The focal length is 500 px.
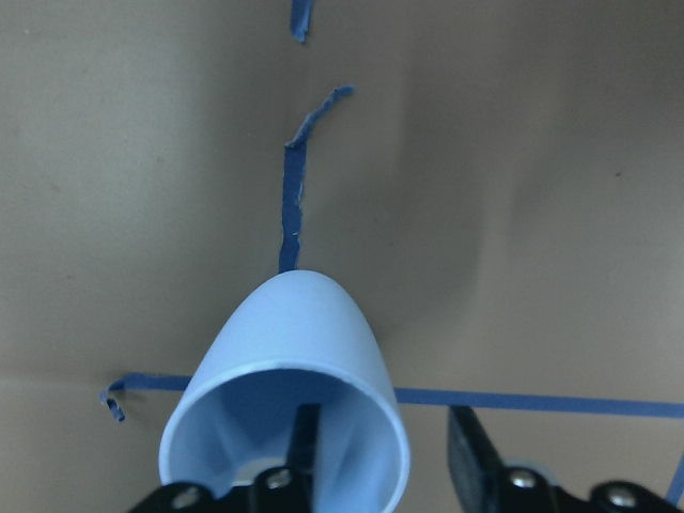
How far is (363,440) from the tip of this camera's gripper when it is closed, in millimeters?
43

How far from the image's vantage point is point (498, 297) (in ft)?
0.836

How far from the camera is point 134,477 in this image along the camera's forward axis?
0.953 ft

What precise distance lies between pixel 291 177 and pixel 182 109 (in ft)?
0.184

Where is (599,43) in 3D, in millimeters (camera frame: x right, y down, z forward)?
(109, -93, 213)

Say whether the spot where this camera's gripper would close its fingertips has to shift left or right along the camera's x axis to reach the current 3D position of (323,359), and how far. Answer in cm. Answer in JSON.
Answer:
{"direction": "left", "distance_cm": 1.9}

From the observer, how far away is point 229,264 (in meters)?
0.246

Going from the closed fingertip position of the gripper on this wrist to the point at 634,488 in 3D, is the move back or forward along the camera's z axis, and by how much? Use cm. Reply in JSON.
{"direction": "back", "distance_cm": 5.7}

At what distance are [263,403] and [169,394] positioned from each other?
7.4cm

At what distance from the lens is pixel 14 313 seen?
253 millimetres

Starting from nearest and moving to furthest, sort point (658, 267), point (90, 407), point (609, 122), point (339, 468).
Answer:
1. point (339, 468)
2. point (609, 122)
3. point (658, 267)
4. point (90, 407)

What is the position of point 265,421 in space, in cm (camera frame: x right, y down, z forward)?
(-3.5, 7.3, 22.1)

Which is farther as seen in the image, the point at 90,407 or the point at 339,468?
the point at 90,407

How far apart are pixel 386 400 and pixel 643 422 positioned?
0.704 ft

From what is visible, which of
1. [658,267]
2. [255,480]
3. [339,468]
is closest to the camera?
[255,480]

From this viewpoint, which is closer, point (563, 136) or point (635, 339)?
point (563, 136)

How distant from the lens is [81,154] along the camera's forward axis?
8.89 inches

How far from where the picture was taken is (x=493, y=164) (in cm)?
23.1

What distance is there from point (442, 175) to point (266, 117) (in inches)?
3.35

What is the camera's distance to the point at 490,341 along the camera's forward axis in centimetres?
26.4

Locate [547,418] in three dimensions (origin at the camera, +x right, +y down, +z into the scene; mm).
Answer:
(115, 91, 282)

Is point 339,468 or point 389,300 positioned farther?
point 389,300

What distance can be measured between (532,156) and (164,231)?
0.178 meters

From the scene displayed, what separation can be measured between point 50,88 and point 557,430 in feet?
1.025

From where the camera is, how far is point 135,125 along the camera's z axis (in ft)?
0.728

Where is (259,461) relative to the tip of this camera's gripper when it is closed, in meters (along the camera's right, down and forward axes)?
(-0.048, 0.026, 0.043)

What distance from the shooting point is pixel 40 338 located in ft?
0.846
